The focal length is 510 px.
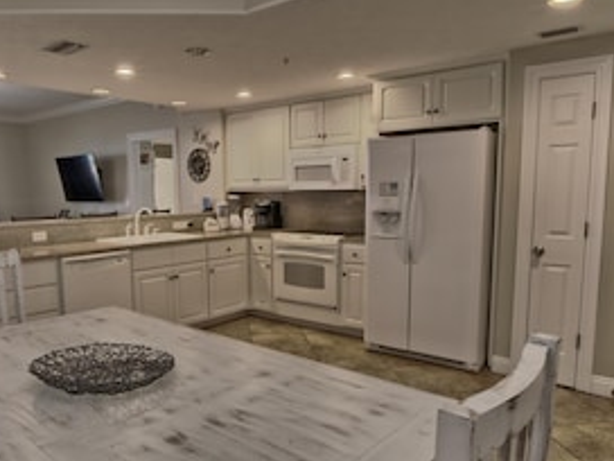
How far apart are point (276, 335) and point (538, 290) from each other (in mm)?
2111

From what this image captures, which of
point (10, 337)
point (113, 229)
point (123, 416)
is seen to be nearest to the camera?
point (123, 416)

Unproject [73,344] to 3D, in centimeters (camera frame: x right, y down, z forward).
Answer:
(-89, 43, 182)

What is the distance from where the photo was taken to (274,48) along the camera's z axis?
10.00ft

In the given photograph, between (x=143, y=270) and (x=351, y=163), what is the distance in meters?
2.00

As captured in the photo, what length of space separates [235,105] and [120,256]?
2.05 meters

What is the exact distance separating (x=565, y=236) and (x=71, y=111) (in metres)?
6.46

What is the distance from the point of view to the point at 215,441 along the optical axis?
3.83 ft

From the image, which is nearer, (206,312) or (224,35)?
(224,35)

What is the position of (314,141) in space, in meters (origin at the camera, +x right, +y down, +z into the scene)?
(0.02, -0.79, 4.78)

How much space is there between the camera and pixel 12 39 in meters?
2.60

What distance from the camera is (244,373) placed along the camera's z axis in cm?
158

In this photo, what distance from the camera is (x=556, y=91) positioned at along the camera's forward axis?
134 inches

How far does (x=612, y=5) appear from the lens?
2669mm

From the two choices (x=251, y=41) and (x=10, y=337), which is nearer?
(x=10, y=337)

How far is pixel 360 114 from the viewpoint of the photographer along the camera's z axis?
4.52 metres

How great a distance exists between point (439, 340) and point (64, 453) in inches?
123

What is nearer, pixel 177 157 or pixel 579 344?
pixel 579 344

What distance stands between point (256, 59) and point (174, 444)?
2.66 m

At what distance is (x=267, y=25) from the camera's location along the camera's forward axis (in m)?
2.63

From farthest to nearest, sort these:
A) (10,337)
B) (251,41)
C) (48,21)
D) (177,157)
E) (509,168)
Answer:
(177,157), (509,168), (251,41), (48,21), (10,337)

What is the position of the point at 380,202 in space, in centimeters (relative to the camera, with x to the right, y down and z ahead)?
(52, -20, 404)

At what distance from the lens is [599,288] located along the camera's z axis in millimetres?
3303
